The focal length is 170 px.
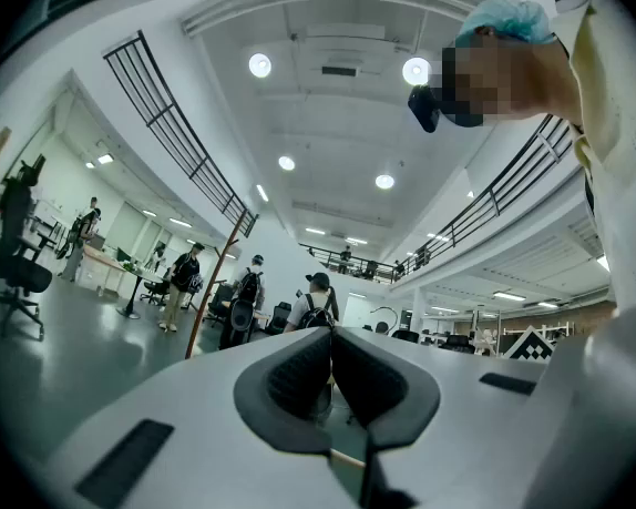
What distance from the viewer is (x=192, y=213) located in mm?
3793

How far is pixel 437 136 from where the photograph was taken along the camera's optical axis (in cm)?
317.9

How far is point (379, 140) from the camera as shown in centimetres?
397.9

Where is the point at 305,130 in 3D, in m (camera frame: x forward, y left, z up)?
(4.415, 0.440, 3.812)

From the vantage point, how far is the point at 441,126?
2.86m

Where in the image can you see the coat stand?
(212, 282)

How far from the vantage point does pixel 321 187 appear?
653.7 cm

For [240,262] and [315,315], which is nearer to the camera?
[315,315]

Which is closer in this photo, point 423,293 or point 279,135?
point 423,293

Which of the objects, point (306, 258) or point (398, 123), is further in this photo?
point (306, 258)

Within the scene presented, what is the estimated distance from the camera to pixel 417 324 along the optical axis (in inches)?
148.37

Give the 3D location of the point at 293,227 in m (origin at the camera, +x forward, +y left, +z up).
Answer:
(9.267, 1.405, 1.486)

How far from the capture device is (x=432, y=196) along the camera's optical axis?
169.60 inches

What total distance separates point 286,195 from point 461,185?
22.557 feet

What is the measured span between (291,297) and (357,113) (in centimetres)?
561.8

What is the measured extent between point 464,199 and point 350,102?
177.68 inches

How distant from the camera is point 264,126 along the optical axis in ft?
15.16

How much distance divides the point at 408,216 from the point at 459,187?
91.40 inches
